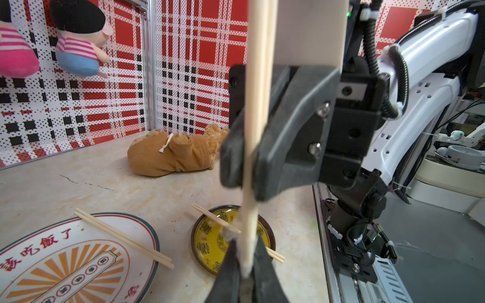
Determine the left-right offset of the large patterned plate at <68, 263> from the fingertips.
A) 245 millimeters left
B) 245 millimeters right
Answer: A
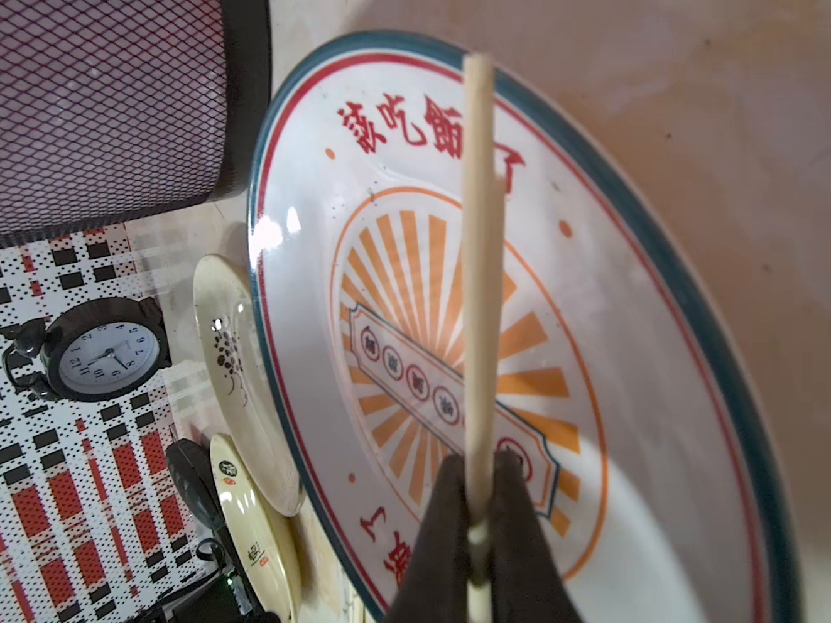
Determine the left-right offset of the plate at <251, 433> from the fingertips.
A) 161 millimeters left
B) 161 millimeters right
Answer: A
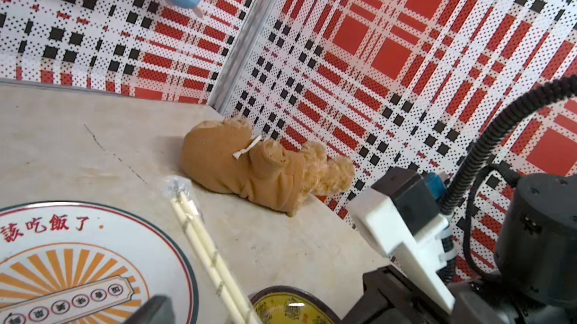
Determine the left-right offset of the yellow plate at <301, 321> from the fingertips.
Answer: 11 millimeters left
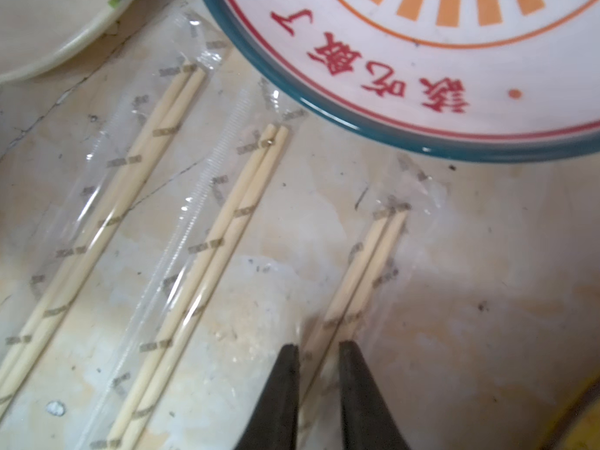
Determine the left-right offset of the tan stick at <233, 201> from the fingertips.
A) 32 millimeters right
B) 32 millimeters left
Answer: B
